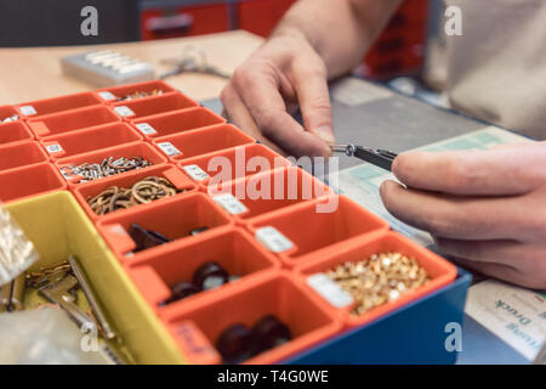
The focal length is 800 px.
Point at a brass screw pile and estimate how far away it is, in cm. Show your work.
Position in the image: (379, 280)
Edges: (340, 286), (426, 271)
Apparent span = √((426 - 340)² + (286 - 271)²) = 87 px
True span ≈ 4.2 cm
Depth = focal length · true span / apparent span = 800 · 4.2 / 87 = 38.6 cm
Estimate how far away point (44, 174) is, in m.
0.473
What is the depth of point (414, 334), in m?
0.371
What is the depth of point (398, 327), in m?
0.362
